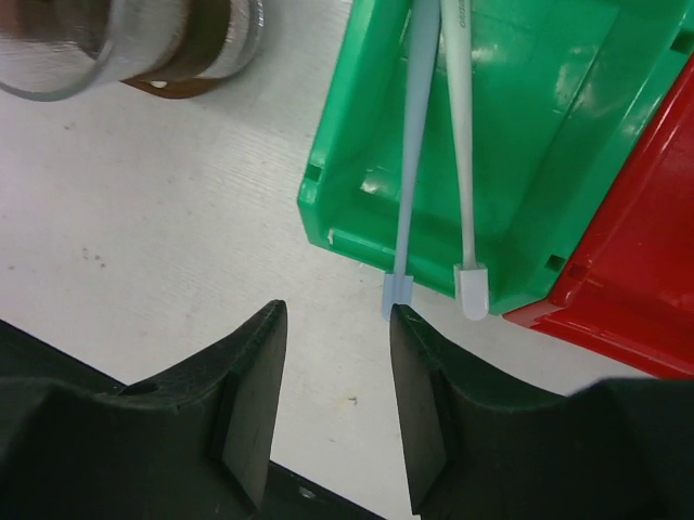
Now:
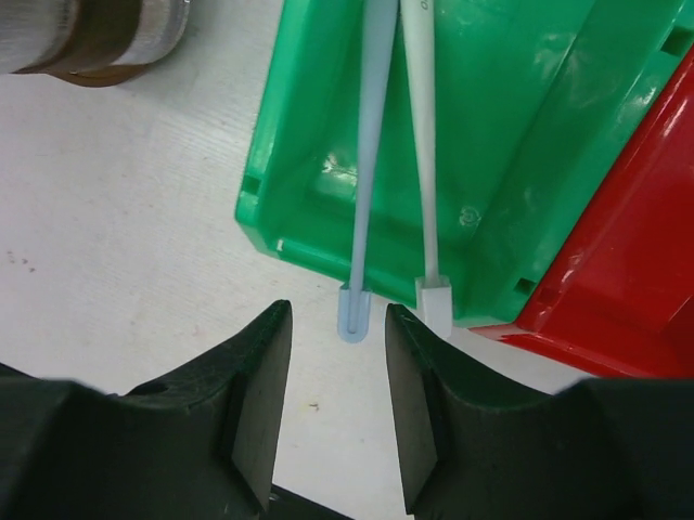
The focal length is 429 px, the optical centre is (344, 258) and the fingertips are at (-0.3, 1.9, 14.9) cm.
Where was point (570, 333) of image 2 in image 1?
[600, 320]
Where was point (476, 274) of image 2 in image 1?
[509, 267]
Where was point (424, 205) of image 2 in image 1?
[462, 197]
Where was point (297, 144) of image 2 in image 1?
[350, 146]
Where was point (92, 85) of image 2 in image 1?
[171, 97]
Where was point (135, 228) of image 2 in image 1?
[196, 226]
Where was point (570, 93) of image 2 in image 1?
[592, 100]
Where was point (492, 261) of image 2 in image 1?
[523, 253]
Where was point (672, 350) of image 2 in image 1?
out of view
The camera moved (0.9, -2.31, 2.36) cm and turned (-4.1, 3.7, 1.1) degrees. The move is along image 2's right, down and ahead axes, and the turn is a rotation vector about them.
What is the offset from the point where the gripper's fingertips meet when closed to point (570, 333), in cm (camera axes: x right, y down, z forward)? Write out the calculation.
In image 1: (600, 320)
Lens distortion: small
With the camera's turn undone = (600, 320) rotated by (4.1, -3.7, -1.1) degrees = (563, 283)
Parallax in y = 283 − 333 = -50 px
Pixels from centre = 283 − 258 = 25 px
Depth = (focal length × move down − pixels from centre × move ahead) / parallax = (429 × (-2.31) − 25 × 2.36) / (-50) = (-990.99 − 59) / (-50) = -1049.99 / (-50) = 21.0 cm
Right of the camera = (x − centre x) × depth / focal length = (570 − 344) × 21.0 / 429 = 11.1 cm
Down from the camera = (y − centre y) × depth / focal length = (333 − 258) × 21.0 / 429 = 3.7 cm
Offset = (right, down, depth) − fingertips = (11.1, 3.7, 21.0) − (-0.3, 1.9, 14.9) = (11.4, 1.8, 6.1) cm
Would the fingertips close on that exact spot? no
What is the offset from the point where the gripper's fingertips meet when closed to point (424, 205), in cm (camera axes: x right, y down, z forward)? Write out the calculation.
In image 1: (462, 197)
Lens distortion: small
With the camera's turn undone = (462, 197) rotated by (4.1, -3.7, -1.1) degrees = (433, 164)
Parallax in y = 164 − 205 = -41 px
Pixels from centre = 164 − 258 = -94 px
Depth = (focal length × move down − pixels from centre × move ahead) / parallax = (429 × (-2.31) − (-94) × 2.36) / (-41) = (-990.99 − (-221.84)) / (-41) = -769.15 / (-41) = 18.8 cm
Right of the camera = (x − centre x) × depth / focal length = (424 − 344) × 18.8 / 429 = 3.5 cm
Down from the camera = (y − centre y) × depth / focal length = (205 − 258) × 18.8 / 429 = -2.3 cm
Offset = (right, down, depth) − fingertips = (3.5, -2.3, 18.8) − (-0.3, 1.9, 14.9) = (3.8, -4.2, 3.9) cm
Would the fingertips close on that exact spot? no
